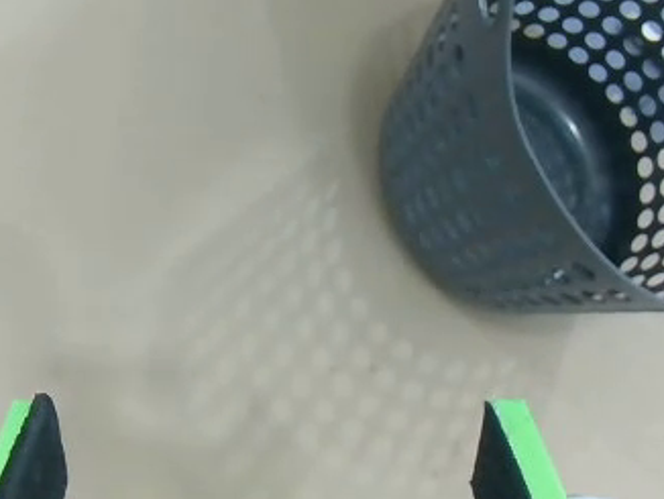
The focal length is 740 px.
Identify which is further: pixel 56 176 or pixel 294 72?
pixel 294 72

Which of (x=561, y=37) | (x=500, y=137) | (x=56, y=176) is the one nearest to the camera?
(x=500, y=137)

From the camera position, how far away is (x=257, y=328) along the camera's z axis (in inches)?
17.62

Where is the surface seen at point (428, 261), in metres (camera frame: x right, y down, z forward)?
(0.061, 0.008, 0.463)

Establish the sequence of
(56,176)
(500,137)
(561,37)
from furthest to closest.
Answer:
1. (561,37)
2. (56,176)
3. (500,137)

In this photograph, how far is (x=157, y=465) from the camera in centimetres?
41.4

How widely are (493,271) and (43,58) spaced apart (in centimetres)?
30.8

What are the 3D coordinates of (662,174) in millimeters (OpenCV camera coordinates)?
(236, -51, 487)

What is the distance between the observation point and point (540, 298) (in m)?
0.39

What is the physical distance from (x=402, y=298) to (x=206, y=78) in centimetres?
19.3

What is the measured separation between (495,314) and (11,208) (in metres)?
0.32

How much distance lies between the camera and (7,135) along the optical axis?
0.42 m

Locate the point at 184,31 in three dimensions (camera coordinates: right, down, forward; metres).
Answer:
(-0.098, -0.146, 0.472)

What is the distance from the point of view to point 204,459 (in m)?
0.42

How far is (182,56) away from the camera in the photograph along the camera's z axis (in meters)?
0.47

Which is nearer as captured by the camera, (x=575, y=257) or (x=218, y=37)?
(x=575, y=257)

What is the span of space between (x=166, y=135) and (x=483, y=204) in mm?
213

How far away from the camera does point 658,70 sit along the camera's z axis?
457 mm

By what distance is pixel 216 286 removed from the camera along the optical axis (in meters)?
0.45

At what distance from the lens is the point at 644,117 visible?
48.9 centimetres

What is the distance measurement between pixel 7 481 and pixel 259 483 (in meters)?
0.34

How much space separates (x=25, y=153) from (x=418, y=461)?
31.5 centimetres
